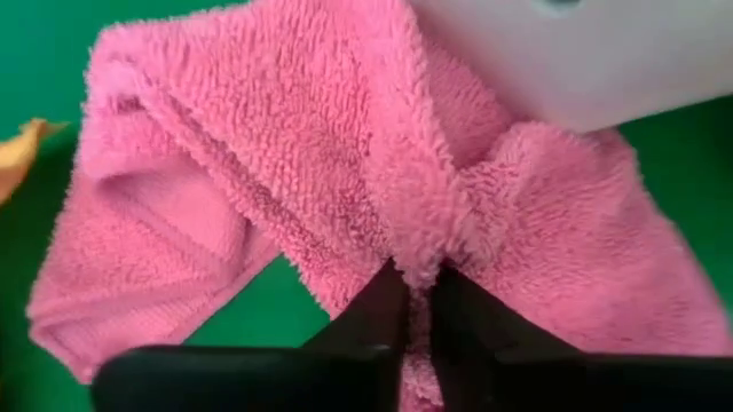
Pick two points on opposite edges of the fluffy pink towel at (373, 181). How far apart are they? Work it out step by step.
True size ≈ 18.5 cm
Edge pixels: (69, 195), (634, 170)
Size in the image = √((634 − 69)² + (195 − 170)²) = 566 px
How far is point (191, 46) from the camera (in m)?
0.10
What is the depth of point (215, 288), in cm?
12.0
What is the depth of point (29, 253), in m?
0.12
